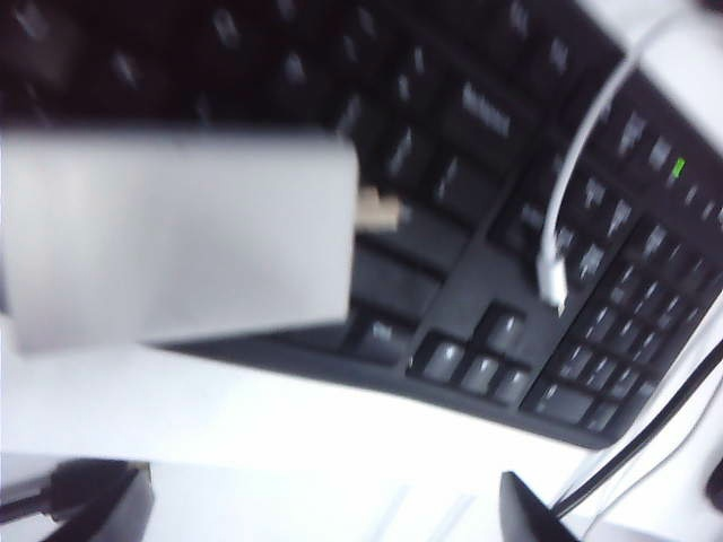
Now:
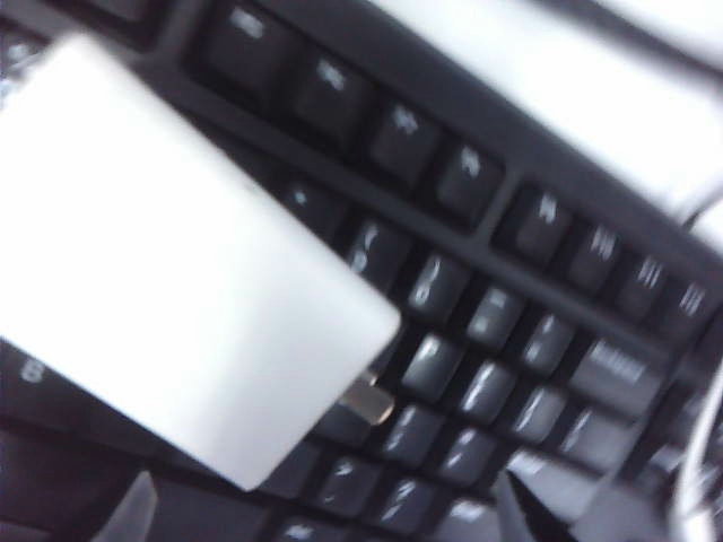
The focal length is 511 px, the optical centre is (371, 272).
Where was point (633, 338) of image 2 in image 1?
[501, 88]
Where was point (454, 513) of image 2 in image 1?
hidden
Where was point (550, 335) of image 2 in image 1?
[421, 75]
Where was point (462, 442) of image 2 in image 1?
hidden
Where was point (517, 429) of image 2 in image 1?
[391, 174]
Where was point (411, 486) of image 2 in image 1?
hidden
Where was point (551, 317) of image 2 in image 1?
[422, 55]
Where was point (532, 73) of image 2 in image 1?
out of view
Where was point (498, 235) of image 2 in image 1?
out of view
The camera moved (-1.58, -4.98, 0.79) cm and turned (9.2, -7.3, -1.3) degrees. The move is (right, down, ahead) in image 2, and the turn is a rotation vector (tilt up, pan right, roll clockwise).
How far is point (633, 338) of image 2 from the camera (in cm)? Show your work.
In image 1: (501, 88)
Lens distortion: small
Without the rotation = (501, 88) rotated by (-9.2, 7.3, 1.3) degrees = (569, 175)
Parallax in y = 175 − 338 = -163 px
Pixels from centre = 175 − 272 = -97 px
Depth = (focal length × move down − pixels from centre × move ahead) / parallax = (511 × (-4.98) − (-97) × 0.79) / (-163) = (-2544.78 − (-76.63)) / (-163) = -2468.15 / (-163) = 15.1 cm
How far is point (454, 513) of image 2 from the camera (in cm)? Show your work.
In image 1: hidden, so can't triangulate
Depth ≈ 15.0 cm
